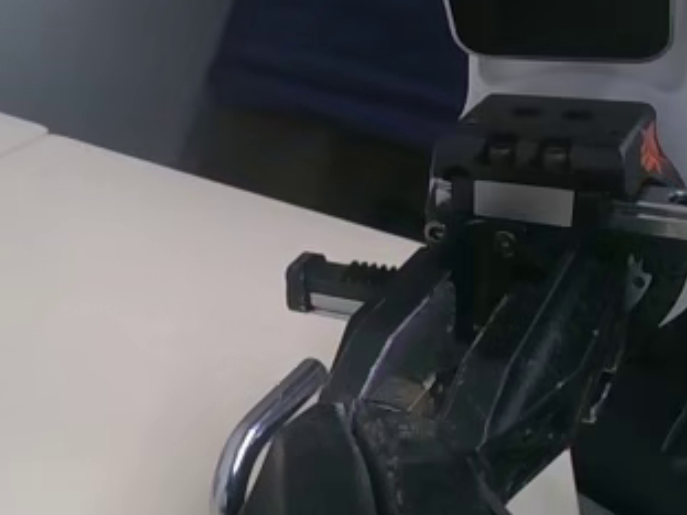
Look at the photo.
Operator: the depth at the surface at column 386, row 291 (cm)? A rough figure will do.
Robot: 15 cm
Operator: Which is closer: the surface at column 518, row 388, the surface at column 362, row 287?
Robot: The surface at column 518, row 388
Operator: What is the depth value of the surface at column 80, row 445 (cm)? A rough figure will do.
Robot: 31 cm
